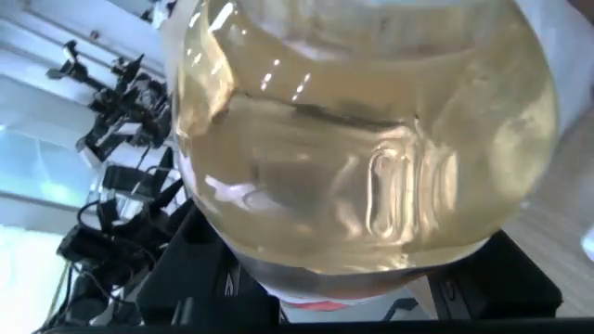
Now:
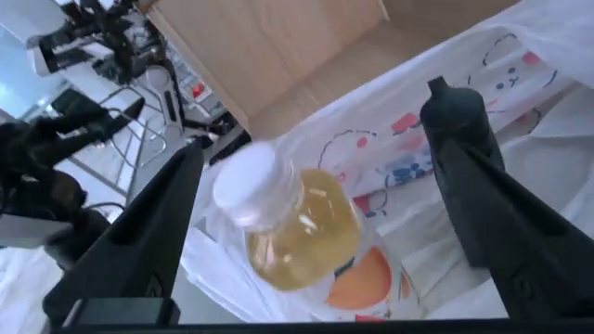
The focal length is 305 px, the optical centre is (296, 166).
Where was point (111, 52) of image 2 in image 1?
[140, 125]
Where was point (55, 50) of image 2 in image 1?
[97, 143]
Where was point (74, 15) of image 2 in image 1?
[101, 109]
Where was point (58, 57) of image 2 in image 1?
[102, 147]
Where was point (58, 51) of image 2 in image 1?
[99, 143]
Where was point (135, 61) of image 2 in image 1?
[159, 123]
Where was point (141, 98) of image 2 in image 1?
[168, 148]
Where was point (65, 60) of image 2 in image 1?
[108, 148]
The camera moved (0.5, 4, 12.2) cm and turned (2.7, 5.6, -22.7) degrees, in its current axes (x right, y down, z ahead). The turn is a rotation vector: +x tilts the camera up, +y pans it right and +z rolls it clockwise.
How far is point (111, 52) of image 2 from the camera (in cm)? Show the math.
In image 1: (140, 125)
Lens distortion: small
Corrected for the turn = (140, 125) rotated by (-2.7, -5.6, 22.7) degrees = (130, 72)
Disparity in y = 72 − 52 = 20 px
Pixels from centre = 72 − 166 = -94 px
Depth = (focal length × move down − pixels from centre × move ahead) / disparity = (305 × 4 − (-94) × 12.2) / 20 = (1220 − (-1146.8)) / 20 = 2366.8 / 20 = 118.3 cm
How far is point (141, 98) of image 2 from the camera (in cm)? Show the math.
In image 1: (168, 148)
Lens distortion: small
Corrected for the turn = (168, 148) rotated by (-2.7, -5.6, 22.7) degrees = (148, 106)
Disparity in y = 106 − 98 = 8 px, too small to triangulate
Depth ≈ 259.1 cm
